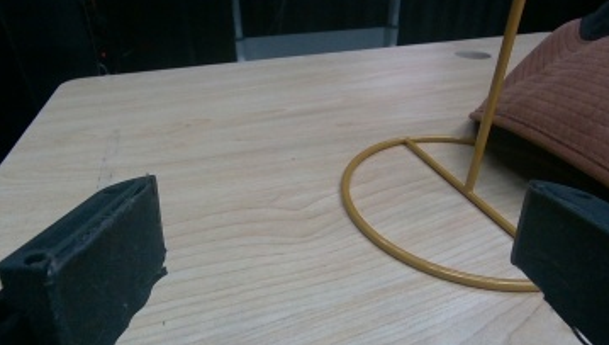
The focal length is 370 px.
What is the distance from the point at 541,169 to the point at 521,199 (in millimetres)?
49

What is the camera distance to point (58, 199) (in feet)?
0.797

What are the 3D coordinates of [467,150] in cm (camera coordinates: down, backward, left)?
(-1.8, -29.4, -13.0)

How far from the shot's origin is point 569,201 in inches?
3.05

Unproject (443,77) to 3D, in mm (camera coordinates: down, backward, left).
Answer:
(-116, -452, -170)

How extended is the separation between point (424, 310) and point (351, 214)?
0.236ft

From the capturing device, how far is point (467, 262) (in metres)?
0.188

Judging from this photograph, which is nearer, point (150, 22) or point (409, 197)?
point (409, 197)

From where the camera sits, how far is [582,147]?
0.208 metres

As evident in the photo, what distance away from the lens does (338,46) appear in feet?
6.126

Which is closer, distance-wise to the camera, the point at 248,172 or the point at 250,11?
the point at 248,172

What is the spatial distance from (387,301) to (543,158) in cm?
18.9

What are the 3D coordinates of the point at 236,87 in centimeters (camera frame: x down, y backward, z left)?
(-10.1, -44.3, 8.1)

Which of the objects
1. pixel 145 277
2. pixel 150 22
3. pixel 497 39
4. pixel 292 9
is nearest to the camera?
pixel 145 277

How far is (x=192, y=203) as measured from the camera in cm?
23.7

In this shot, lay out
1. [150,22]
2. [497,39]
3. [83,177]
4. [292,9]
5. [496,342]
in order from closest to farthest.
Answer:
[496,342] < [83,177] < [497,39] < [150,22] < [292,9]

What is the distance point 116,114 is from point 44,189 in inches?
5.50

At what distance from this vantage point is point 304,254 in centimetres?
19.6

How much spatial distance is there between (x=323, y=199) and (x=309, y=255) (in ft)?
0.174

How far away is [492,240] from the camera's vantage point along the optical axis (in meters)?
0.202

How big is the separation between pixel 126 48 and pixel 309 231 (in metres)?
1.719

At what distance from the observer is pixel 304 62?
1.743 ft

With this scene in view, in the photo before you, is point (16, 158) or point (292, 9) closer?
point (16, 158)
